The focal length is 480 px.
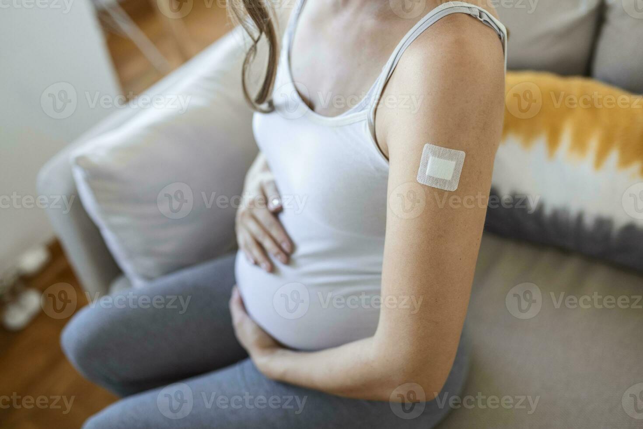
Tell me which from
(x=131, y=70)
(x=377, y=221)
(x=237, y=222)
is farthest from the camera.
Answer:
(x=131, y=70)

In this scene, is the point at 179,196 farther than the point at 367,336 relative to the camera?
Yes

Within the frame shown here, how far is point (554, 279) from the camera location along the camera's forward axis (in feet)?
3.10

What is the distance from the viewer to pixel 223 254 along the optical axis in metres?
1.12

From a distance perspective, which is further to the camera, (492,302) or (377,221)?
(492,302)

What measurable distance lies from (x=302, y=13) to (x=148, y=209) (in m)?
0.51

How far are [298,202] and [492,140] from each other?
1.02ft

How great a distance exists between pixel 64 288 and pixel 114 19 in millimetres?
1589

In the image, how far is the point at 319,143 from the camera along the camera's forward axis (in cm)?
65

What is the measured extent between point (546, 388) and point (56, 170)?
1.06 metres

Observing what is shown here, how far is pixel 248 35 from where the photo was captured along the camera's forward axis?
0.75 meters

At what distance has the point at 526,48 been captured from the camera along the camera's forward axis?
106 cm

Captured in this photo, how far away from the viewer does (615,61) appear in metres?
0.94

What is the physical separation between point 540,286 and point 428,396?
1.44 feet

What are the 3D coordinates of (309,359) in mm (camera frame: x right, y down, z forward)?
(-18, 218, 720)

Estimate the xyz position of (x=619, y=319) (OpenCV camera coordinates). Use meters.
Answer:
(0.54, 0.19, 0.86)

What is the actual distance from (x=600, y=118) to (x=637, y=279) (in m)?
0.32

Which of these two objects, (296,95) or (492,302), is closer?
(296,95)

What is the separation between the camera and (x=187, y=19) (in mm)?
3006

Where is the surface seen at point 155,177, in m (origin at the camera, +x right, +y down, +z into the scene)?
(-0.34, -0.08, 0.98)

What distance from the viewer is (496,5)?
1.05 m

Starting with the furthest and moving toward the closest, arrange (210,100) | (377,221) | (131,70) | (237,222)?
1. (131,70)
2. (210,100)
3. (237,222)
4. (377,221)

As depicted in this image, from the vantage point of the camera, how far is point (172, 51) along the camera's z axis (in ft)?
8.89
